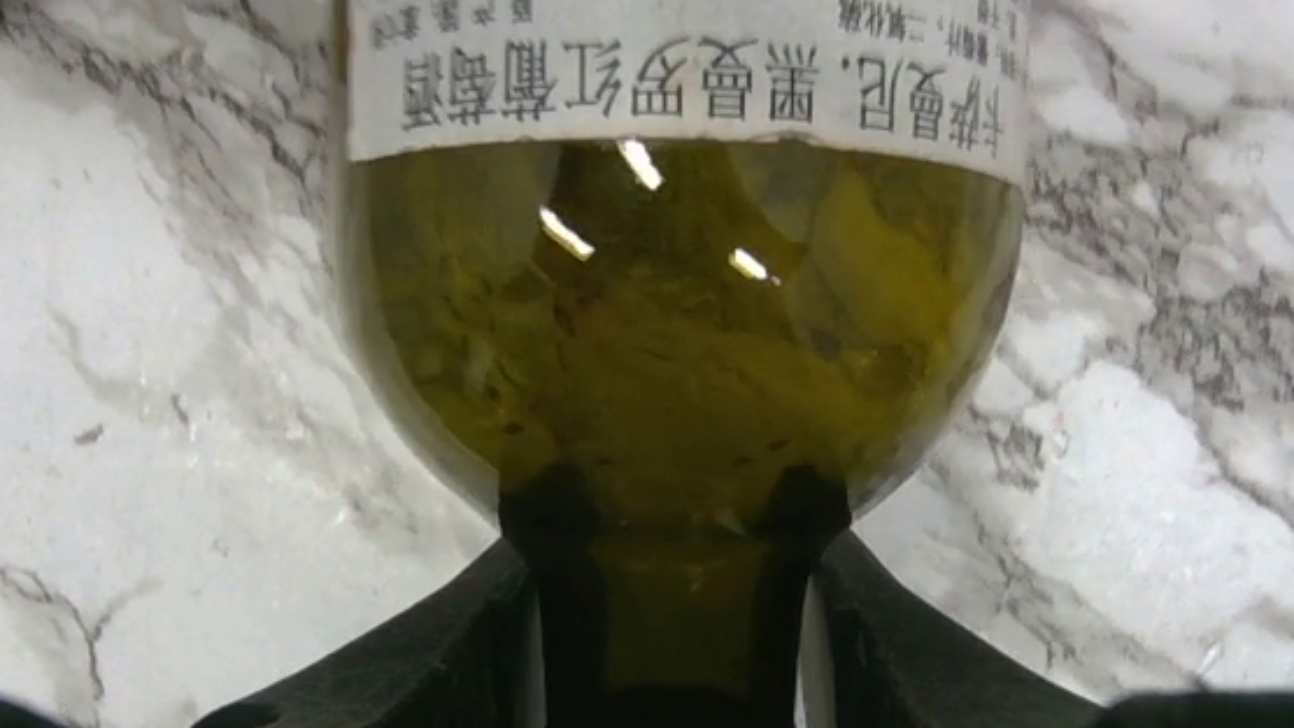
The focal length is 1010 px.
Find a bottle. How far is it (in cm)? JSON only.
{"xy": [680, 70], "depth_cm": 9.5}
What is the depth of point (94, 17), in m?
0.198
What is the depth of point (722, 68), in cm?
9.6
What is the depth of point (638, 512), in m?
0.109
